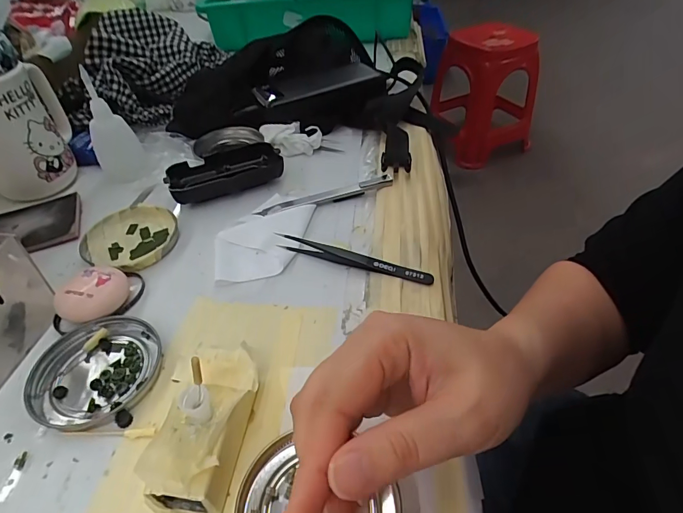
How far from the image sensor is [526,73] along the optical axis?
1722 mm

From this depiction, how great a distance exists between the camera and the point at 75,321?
0.966 feet

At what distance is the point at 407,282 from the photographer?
0.32 m

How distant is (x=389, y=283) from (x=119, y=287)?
0.661 feet

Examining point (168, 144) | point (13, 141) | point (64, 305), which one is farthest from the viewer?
point (168, 144)

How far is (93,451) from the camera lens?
23.7 cm

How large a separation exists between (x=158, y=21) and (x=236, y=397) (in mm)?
596

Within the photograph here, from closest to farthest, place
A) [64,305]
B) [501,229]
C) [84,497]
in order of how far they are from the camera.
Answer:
[84,497], [64,305], [501,229]

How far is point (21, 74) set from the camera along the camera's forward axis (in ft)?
1.23

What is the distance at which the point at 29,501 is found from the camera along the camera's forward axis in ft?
0.72

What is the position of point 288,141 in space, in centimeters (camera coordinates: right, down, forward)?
(-5.8, -12.6, 45.6)

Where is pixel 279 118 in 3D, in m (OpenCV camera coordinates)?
(-0.070, -0.156, 0.474)

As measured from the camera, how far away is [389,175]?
404 mm

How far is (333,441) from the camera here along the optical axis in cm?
15.4

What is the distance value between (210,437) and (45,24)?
0.62 meters

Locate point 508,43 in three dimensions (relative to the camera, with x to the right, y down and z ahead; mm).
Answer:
(706, -899, 1758)

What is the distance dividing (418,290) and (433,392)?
5.65 inches

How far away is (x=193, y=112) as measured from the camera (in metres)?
0.55

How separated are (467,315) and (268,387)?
0.98 meters

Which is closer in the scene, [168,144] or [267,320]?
[267,320]

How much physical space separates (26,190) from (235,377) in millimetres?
340

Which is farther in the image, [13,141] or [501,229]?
[501,229]

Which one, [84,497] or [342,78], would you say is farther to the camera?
[342,78]
